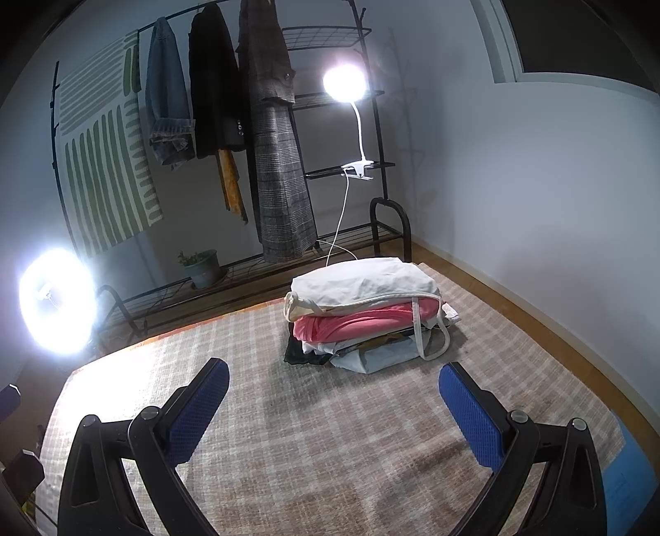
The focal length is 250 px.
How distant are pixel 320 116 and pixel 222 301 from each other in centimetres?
112.7

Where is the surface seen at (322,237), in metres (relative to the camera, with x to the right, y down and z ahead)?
(-0.045, -0.222, 1.182)

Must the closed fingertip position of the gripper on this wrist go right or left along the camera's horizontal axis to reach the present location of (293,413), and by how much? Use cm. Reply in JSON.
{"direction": "left", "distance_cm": 5.5}

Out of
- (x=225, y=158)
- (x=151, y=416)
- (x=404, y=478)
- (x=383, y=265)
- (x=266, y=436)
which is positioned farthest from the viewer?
(x=225, y=158)

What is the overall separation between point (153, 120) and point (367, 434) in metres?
0.876

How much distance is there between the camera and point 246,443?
0.284 metres

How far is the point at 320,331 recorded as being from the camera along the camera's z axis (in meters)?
0.376

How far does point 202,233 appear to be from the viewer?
1.335 m

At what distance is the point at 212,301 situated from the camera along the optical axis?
1.195 m

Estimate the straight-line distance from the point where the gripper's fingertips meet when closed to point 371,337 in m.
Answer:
0.270

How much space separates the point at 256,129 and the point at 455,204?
93.8 centimetres

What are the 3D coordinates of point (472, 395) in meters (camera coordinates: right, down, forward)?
(0.051, 0.040, 0.076)

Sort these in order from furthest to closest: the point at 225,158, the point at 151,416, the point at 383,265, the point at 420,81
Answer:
the point at 420,81 > the point at 225,158 > the point at 383,265 > the point at 151,416

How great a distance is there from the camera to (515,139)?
617 millimetres

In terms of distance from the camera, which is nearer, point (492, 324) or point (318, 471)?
point (318, 471)

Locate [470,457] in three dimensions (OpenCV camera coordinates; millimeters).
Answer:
(164, 203, 216)

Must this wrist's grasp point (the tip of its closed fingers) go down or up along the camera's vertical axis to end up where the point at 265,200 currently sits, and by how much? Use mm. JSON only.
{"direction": "up", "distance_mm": 279}

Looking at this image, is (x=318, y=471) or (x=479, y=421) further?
(x=318, y=471)

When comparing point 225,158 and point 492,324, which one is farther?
point 225,158

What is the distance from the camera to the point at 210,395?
86 mm

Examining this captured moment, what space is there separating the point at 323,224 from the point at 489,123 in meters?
1.121

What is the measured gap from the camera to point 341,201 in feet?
5.016

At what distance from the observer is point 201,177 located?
3.838 feet

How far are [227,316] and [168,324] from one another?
0.799 m

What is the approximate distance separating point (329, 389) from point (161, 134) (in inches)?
29.07

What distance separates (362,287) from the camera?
42.7cm

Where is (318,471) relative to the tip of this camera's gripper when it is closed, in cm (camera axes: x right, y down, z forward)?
(-1.7, 18.3, 11.2)
